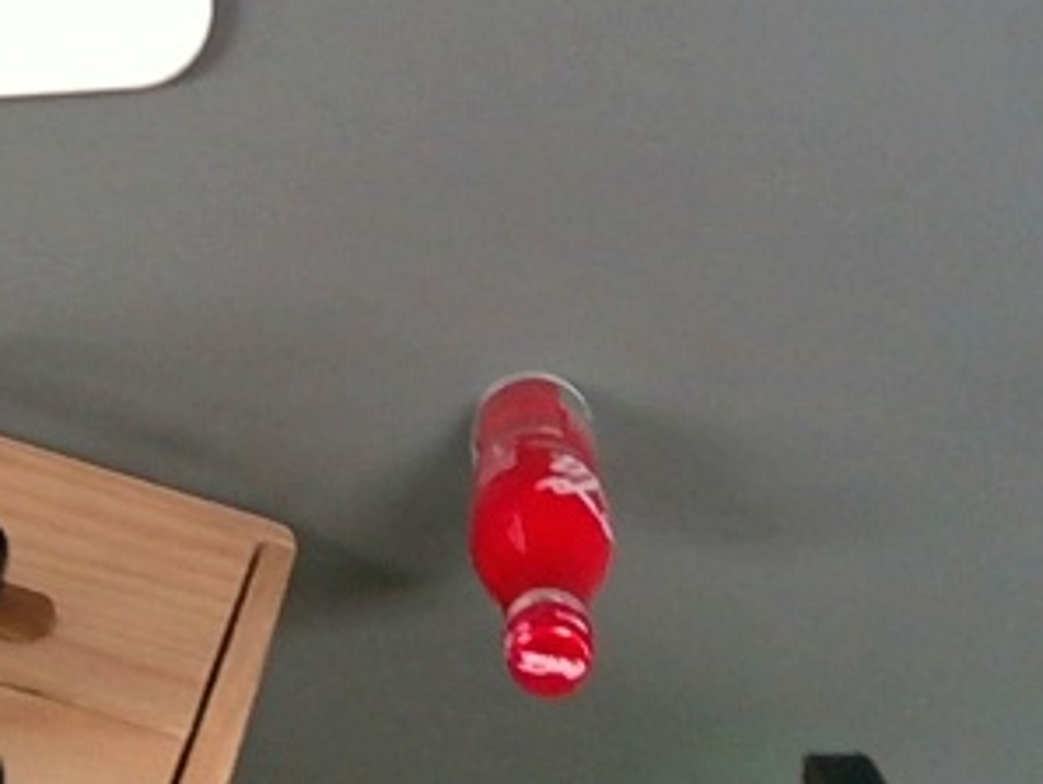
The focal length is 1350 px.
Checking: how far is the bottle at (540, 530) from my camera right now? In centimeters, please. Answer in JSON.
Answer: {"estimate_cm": 47.2}
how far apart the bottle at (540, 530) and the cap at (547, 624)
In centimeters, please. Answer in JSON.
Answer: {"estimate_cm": 5.1}
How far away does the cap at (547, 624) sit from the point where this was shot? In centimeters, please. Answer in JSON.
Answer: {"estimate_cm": 42.7}
